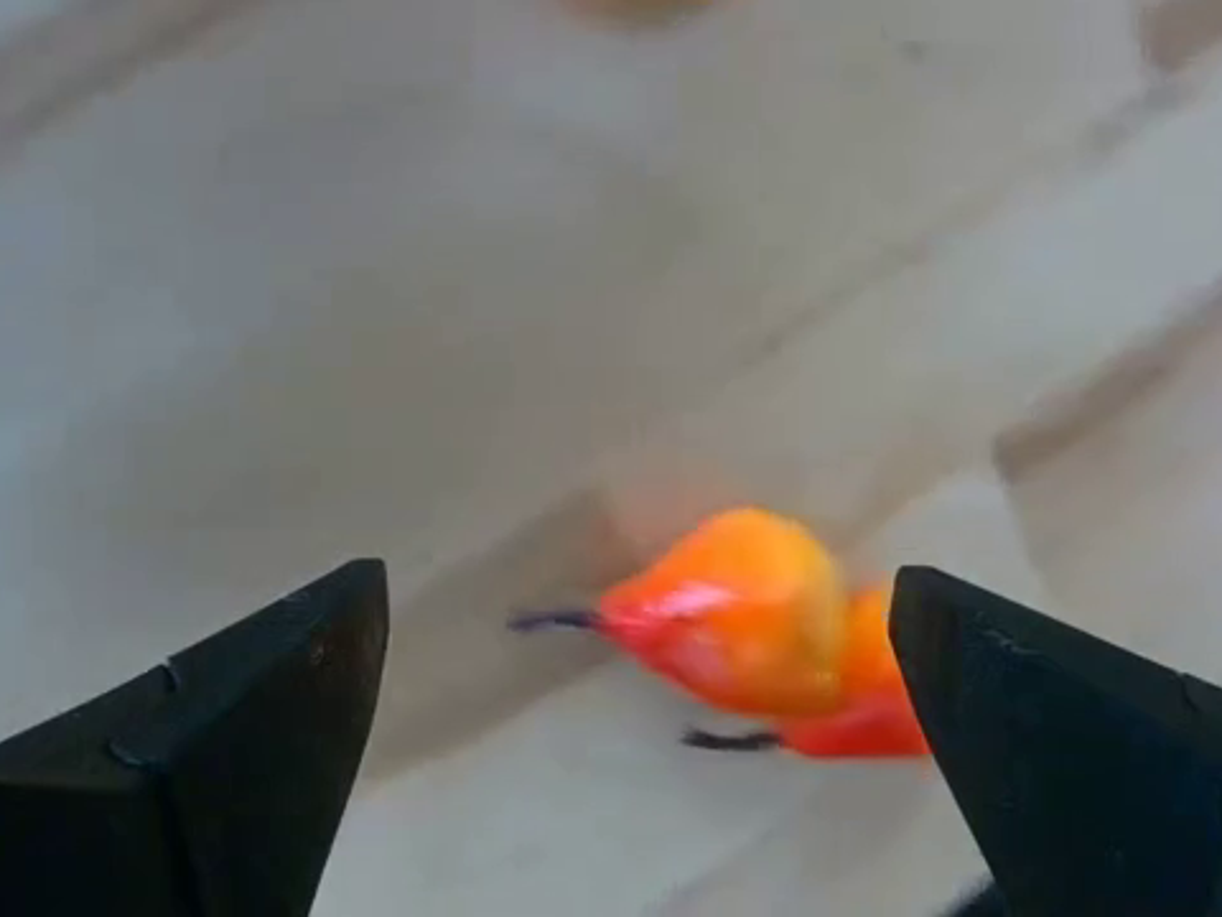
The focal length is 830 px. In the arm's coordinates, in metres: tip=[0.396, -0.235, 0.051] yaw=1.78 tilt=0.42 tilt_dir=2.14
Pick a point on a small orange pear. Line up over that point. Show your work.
Small orange pear: pixel (744, 612)
Spot straight below the gripper: (553, 547)
Offset right in the image ≈ 0.020 m
Offset up in the image ≈ -0.005 m
Image right, in the arm's axes = (cos(yaw), sin(yaw)) = (cos(1.78), sin(1.78)) = (-0.208, 0.978)
Image up, in the arm's axes = (-sin(yaw), cos(yaw)) = (-0.978, -0.208)
Move = offset right × image right + offset up × image up = 0.020 × (-0.208, 0.978) + (-0.005) × (-0.978, -0.208) = (0.001, 0.021) m
Goal = tip + move = (0.396, -0.235) + (0.001, 0.021) = (0.397, -0.214) m
Distance to move = √(0.001² + 0.021²) = 0.021 m
Lined up before moving (within 0.02 m)? 0.021 ≥ 0.02, so no
